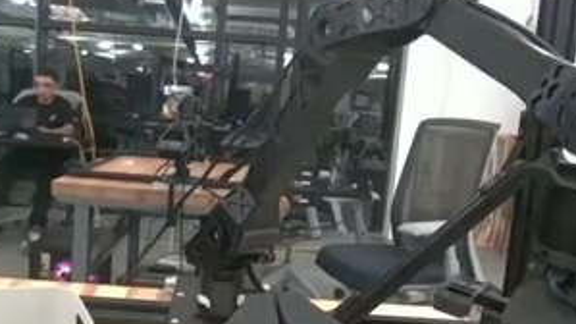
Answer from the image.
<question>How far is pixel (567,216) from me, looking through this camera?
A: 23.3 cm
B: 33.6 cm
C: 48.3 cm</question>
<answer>C</answer>
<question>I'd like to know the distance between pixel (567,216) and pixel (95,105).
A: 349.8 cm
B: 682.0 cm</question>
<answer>A</answer>
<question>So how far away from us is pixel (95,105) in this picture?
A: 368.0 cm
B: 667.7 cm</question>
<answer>A</answer>
